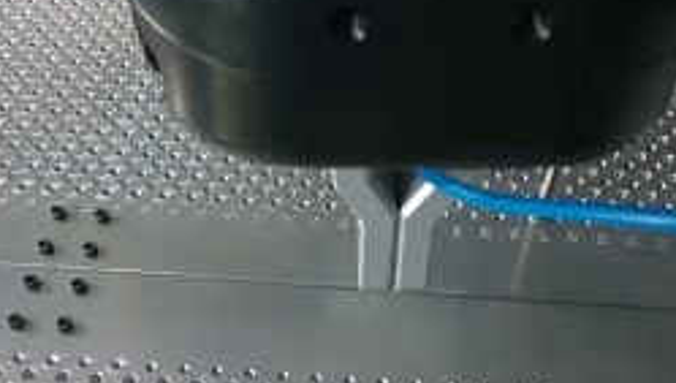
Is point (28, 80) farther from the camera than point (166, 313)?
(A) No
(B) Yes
(B) Yes
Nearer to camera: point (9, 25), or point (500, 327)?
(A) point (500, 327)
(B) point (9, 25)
(A) point (500, 327)
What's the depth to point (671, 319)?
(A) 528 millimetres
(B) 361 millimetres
(A) 528 millimetres
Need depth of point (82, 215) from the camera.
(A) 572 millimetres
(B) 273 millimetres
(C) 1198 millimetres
(A) 572 millimetres
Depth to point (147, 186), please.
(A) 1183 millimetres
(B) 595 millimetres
(B) 595 millimetres
